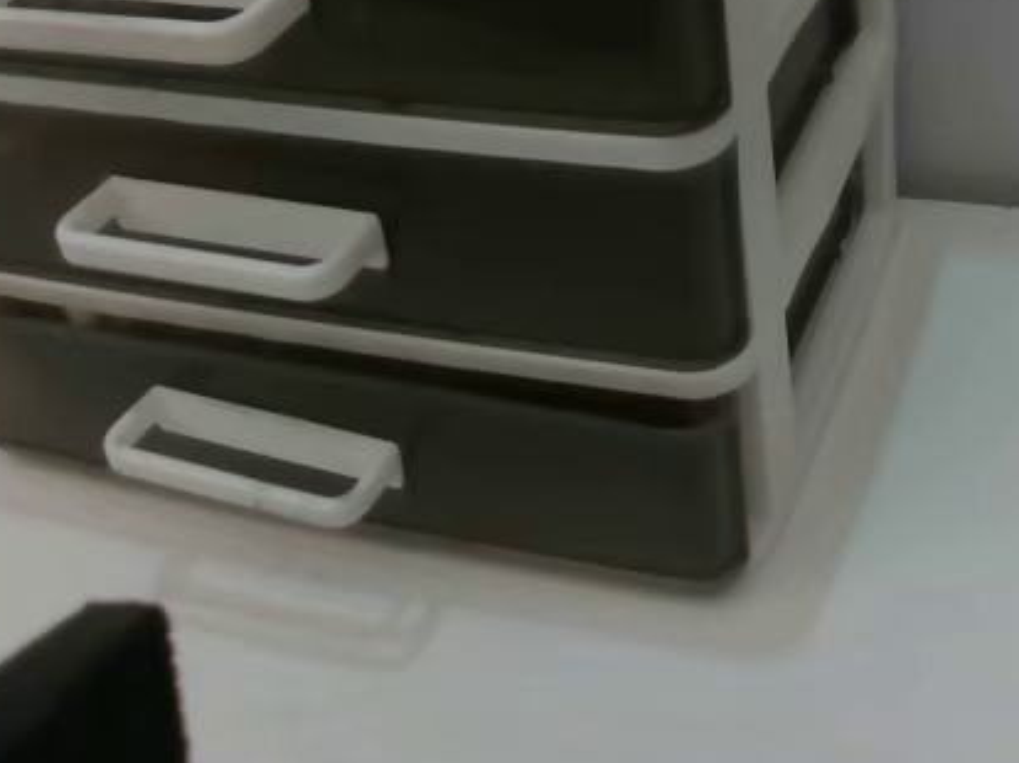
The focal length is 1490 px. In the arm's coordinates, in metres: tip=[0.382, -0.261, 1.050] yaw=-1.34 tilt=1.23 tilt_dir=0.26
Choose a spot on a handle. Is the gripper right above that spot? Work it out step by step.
Handle: at (367, 461)
Spot straight below the gripper: below the image
Error right in the image ~ -0.130 m
Error up in the image ~ 0.268 m
Image right, in the arm's axes = (cos(yaw), sin(yaw)) = (cos(-1.34), sin(-1.34)) = (0.229, -0.973)
Image up, in the arm's axes = (-sin(yaw), cos(yaw)) = (0.973, 0.229)
Move = error right * image right + error up * image up = -0.130 * (0.229, -0.973) + 0.268 * (0.973, 0.229) = (0.231, 0.188) m
Goal = tip + move = (0.382, -0.261) + (0.231, 0.188) = (0.613, -0.073) m
Length of the move = sqrt(0.231**2 + 0.188**2) = 0.298 m
Lined up (within 0.02 m)? 0.298 >= 0.02, so no
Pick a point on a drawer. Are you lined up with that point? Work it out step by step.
Drawer: at (587, 476)
Spot straight below the gripper: below the image
Error right in the image ~ -0.056 m
Error up in the image ~ 0.253 m
Image right, in the arm's axes = (cos(yaw), sin(yaw)) = (cos(-1.34), sin(-1.34)) = (0.229, -0.973)
Image up, in the arm's axes = (-sin(yaw), cos(yaw)) = (0.973, 0.229)
Move = error right * image right + error up * image up = -0.056 * (0.229, -0.973) + 0.253 * (0.973, 0.229) = (0.233, 0.112) m
Goal = tip + move = (0.382, -0.261) + (0.233, 0.112) = (0.615, -0.149) m
Length of the move = sqrt(0.233**2 + 0.112**2) = 0.259 m
Lined up (within 0.02 m)? 0.259 >= 0.02, so no
